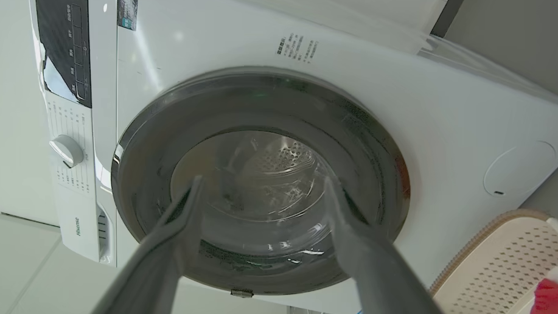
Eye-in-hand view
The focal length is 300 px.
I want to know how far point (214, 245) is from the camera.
610 millimeters
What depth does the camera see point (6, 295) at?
1221 millimeters
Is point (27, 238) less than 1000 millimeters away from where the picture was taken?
No
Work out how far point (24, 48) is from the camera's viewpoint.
1028 millimeters
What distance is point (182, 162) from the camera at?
489 millimeters
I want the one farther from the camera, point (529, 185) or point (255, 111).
Point (529, 185)
